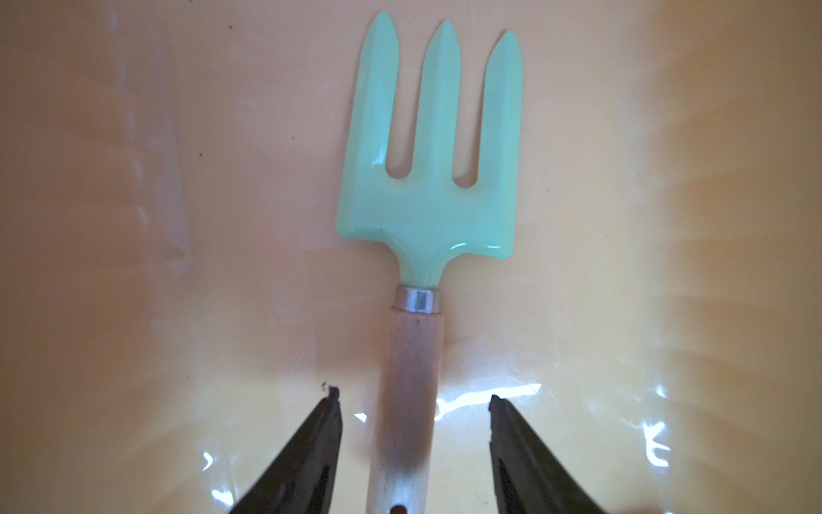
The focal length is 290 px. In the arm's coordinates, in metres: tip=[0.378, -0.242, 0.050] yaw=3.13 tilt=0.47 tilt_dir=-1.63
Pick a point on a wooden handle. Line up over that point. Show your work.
Wooden handle: at (398, 479)
Going straight down, the gripper lands at: (411, 408)
Offset right in the image ≈ -0.005 m
Offset up in the image ≈ -0.021 m
Image right, in the arm's axes = (cos(yaw), sin(yaw)) = (cos(3.13), sin(3.13)) = (-1.000, 0.012)
Image up, in the arm's axes = (-sin(yaw), cos(yaw)) = (-0.012, -1.000)
Move = offset right · image right + offset up · image up = -0.005 · (-1.000, 0.012) + (-0.021) · (-0.012, -1.000) = (0.005, 0.021) m
Goal = tip + move = (0.378, -0.242) + (0.005, 0.021) = (0.383, -0.221) m
Distance to move = √(0.005² + 0.021²) = 0.022 m
Lined up before moving (within 0.02 m)? 0.022 ≥ 0.02, so no
